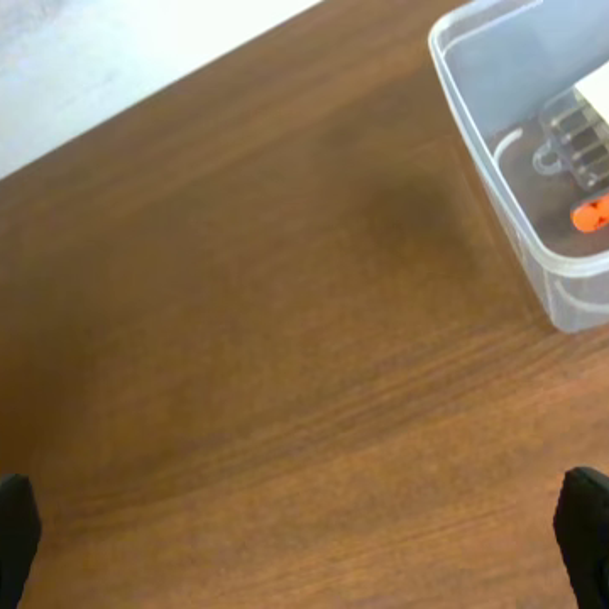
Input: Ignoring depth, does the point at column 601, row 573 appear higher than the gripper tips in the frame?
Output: No.
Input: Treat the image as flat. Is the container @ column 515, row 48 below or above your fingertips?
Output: Above.
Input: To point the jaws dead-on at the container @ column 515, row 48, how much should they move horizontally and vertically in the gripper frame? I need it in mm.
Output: 131 mm right, 67 mm up.
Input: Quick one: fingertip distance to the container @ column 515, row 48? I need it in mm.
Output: 333 mm.
